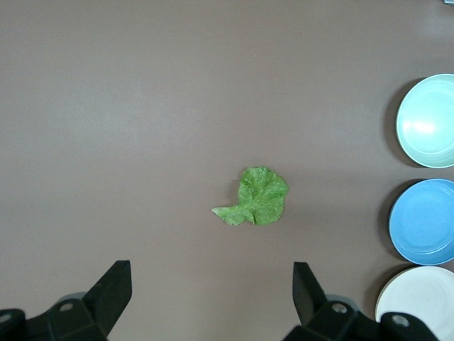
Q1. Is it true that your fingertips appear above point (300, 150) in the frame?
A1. No

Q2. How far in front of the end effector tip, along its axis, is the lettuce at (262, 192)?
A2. 44cm

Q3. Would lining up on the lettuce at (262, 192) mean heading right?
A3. Yes

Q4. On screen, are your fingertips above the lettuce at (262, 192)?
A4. No

